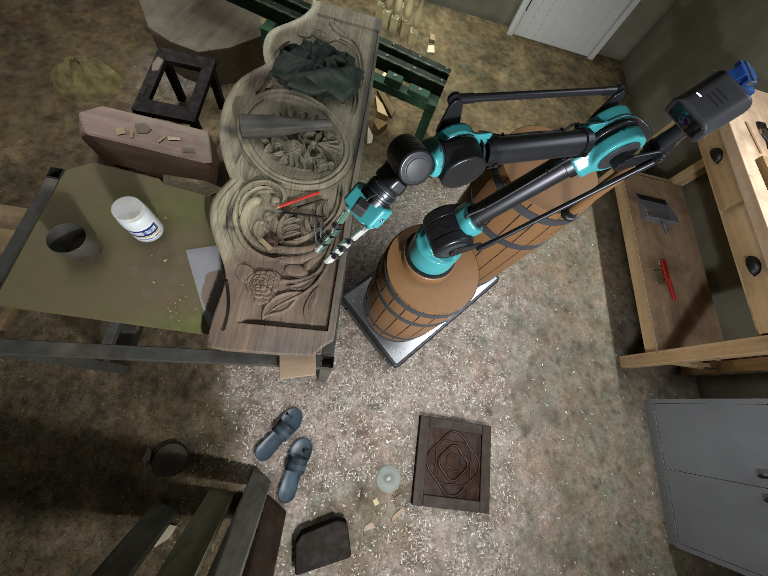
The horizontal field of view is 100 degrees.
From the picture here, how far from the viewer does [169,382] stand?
5.045ft

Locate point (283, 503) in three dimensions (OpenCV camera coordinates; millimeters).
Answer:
(-459, 985, 1471)

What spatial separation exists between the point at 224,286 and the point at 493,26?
348.8 cm

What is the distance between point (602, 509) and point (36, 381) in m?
2.864

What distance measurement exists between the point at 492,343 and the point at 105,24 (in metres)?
3.256

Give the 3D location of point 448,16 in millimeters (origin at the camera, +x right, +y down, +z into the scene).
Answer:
(579, -2438, 2890)

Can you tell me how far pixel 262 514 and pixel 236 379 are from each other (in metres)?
0.597

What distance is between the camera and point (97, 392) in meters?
1.469

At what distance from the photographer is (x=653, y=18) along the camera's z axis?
285.5cm

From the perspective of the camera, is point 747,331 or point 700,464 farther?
point 747,331

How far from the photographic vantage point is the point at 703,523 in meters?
1.613

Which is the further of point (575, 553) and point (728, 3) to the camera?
point (728, 3)

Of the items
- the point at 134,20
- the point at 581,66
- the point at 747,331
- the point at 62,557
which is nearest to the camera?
the point at 62,557

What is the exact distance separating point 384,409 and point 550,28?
140.15 inches

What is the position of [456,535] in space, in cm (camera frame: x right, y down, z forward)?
(35.3, 120.5, 156.7)

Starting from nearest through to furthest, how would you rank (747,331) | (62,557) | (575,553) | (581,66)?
1. (62,557)
2. (575,553)
3. (747,331)
4. (581,66)

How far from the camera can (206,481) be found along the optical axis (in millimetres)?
1441

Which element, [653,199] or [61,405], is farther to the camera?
[653,199]

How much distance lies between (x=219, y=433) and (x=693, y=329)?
2729 millimetres

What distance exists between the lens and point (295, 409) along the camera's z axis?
1.593 metres

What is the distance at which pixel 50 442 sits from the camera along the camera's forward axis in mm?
1378

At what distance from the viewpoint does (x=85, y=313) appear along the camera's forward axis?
876 millimetres

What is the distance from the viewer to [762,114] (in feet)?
5.627
